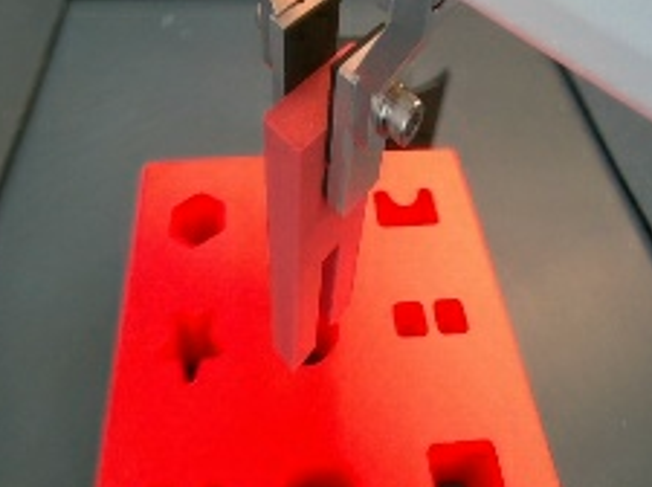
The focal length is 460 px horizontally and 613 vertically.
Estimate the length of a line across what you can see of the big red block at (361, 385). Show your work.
True size: about 22.5 cm
Edges: (114, 385), (525, 385)
Size in pixels = 525 - 114 = 411 px
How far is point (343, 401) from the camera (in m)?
0.24
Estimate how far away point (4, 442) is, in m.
0.28
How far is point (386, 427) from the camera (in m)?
0.24
